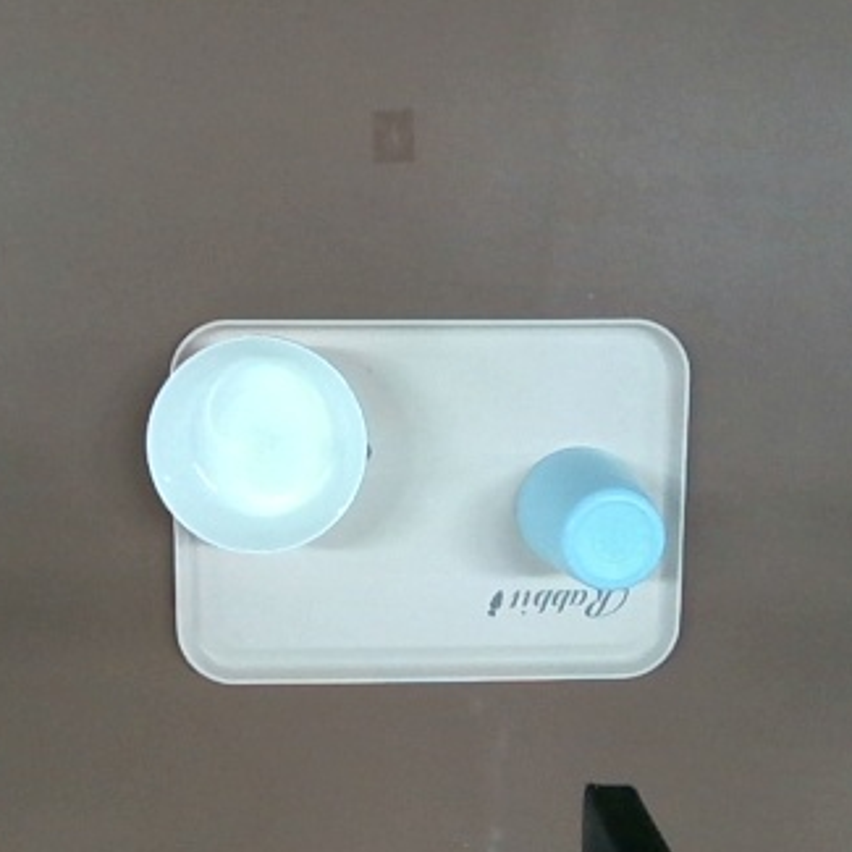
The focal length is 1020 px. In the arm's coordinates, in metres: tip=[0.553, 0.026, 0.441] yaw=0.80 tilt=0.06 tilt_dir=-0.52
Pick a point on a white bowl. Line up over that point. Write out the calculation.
White bowl: at (258, 426)
Going straight down, the gripper lands at: (324, 429)
Gap right in the picture ≈ -0.038 m
Gap up in the picture ≈ 0.002 m
Picture right, in the arm's axes = (cos(yaw), sin(yaw)) = (cos(0.80), sin(0.80)) = (0.697, 0.717)
Picture up, in the arm's axes = (-sin(yaw), cos(yaw)) = (-0.717, 0.697)
Move = gap right · picture right + gap up · picture up = -0.038 · (0.697, 0.717) + 0.002 · (-0.717, 0.697) = (-0.028, -0.026) m
New position = tip + move = (0.553, 0.026) + (-0.028, -0.026) = (0.525, 0.000) m
Distance to move = √((-0.028)² + (-0.026)²) = 0.038 m
Lined up before moving (within 0.02 m)? 0.038 ≥ 0.02, so no
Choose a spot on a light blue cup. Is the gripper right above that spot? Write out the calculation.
Light blue cup: at (591, 522)
Going straight down, the gripper lands at: (324, 429)
Gap right in the picture ≈ 0.139 m
Gap up in the picture ≈ -0.044 m
Picture right, in the arm's axes = (cos(yaw), sin(yaw)) = (cos(0.80), sin(0.80)) = (0.697, 0.717)
Picture up, in the arm's axes = (-sin(yaw), cos(yaw)) = (-0.717, 0.697)
Move = gap right · picture right + gap up · picture up = 0.139 · (0.697, 0.717) + (-0.044) · (-0.717, 0.697) = (0.128, 0.069) m
New position = tip + move = (0.553, 0.026) + (0.128, 0.069) = (0.681, 0.095) m
Distance to move = √(0.128² + 0.069²) = 0.145 m
Lined up (within 0.02 m)? 0.145 ≥ 0.02, so no
